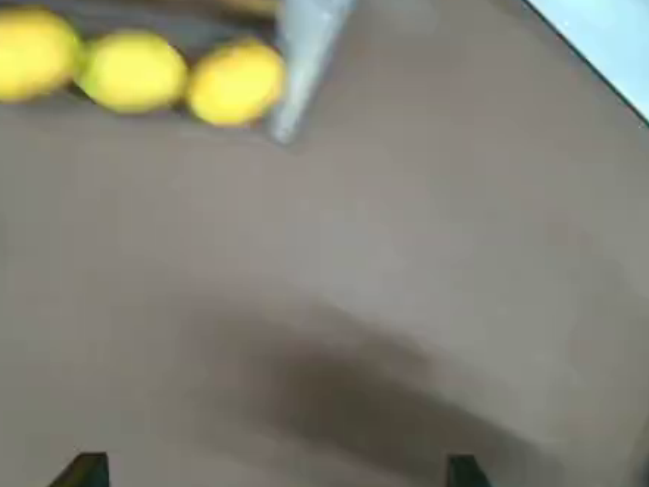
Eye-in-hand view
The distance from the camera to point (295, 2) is 42.7 centimetres.
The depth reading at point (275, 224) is 51.9 centimetres.
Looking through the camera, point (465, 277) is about 60.9 centimetres away.
